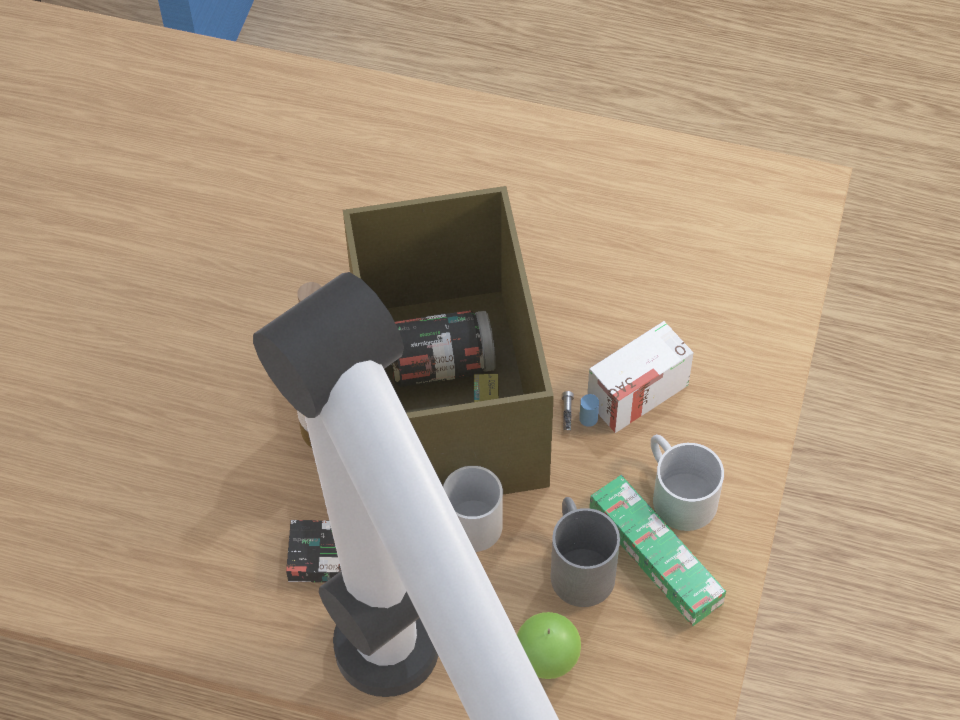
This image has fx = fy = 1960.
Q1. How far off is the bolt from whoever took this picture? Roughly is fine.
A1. About 8 ft

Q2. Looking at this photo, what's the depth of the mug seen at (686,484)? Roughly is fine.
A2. About 8 ft

